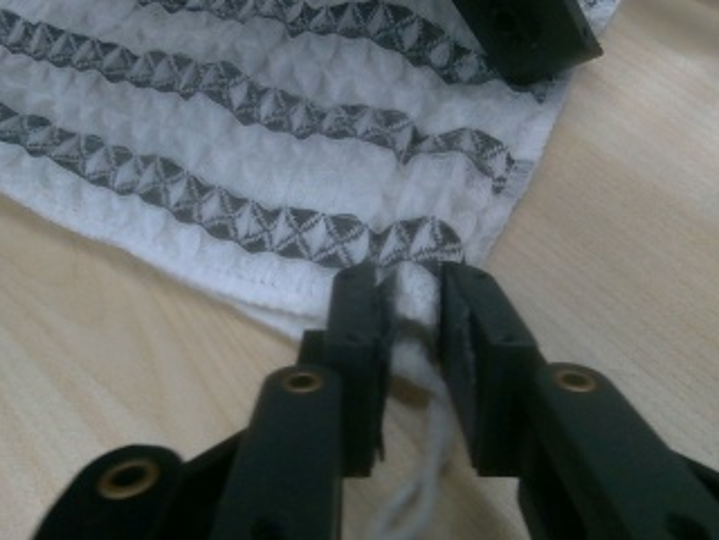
Question: What's the distance to the towel at column 228, row 115 from the camera position in cm? Digits only.
Answer: 12.3

Question: Which sits closer to the camera, the surface at column 454, row 286 or the surface at column 645, row 93, in this frame?
Answer: surface at column 454, row 286

Question: Which is the far one, the surface at column 672, row 365 or the surface at column 619, row 97?
Answer: surface at column 619, row 97

Question: What's the distance from my viewpoint to the surface at column 396, row 446 in cm? Digits only.
Answer: 9.1

Question: Estimate the true distance between the towel at column 228, row 115 and the surface at column 396, row 446. Measure in cm. Digits only.
Answer: 8.8

